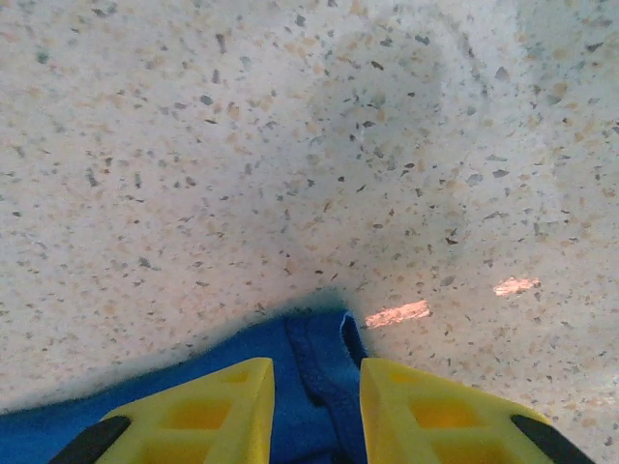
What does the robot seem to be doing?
It seems to be handling a piece of cloth on a speckled surface, perhaps to pick it up or fold it.
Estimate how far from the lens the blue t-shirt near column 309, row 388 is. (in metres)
0.122 metres
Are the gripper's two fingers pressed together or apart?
The two fingers are apart, with a gap between their tips.
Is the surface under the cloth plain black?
No, the surface is pale with grey and tan speckles.
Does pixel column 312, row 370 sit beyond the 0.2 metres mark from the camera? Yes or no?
no
